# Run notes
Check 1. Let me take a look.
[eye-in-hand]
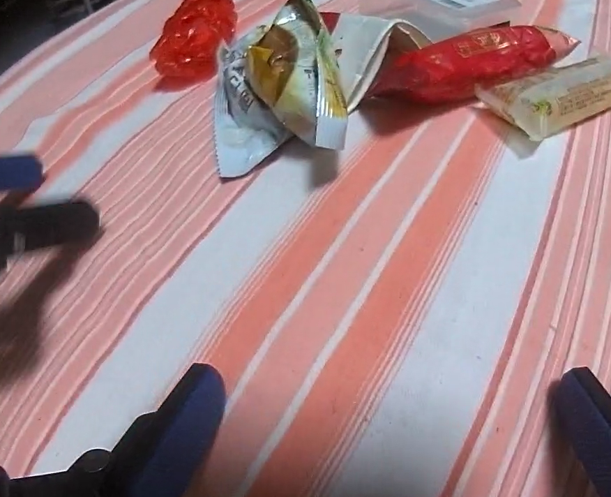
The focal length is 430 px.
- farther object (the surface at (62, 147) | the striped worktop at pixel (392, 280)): surface at (62, 147)
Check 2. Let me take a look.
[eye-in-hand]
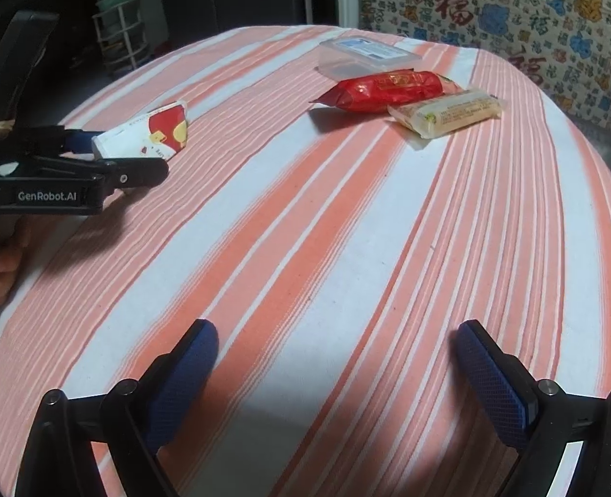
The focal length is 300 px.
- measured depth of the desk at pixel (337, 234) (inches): 6
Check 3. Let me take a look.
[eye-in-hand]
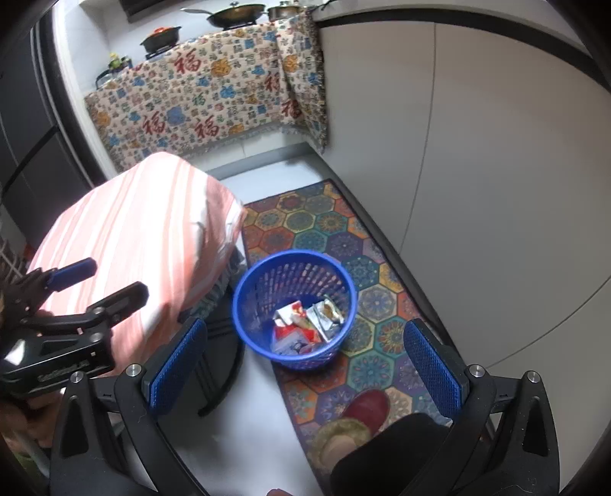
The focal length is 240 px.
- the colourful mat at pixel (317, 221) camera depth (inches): 39
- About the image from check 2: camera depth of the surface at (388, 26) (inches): 31
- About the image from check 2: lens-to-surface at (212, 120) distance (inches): 9
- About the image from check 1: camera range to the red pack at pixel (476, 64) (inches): 7
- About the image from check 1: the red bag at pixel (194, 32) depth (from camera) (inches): 9
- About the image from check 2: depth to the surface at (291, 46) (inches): 14
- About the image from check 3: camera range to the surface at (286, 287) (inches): 25
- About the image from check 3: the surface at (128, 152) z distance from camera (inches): 37
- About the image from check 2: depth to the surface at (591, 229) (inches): 5
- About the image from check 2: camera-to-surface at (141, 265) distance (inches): 6
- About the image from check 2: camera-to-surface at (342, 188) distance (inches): 6
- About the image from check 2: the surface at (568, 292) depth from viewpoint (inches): 4
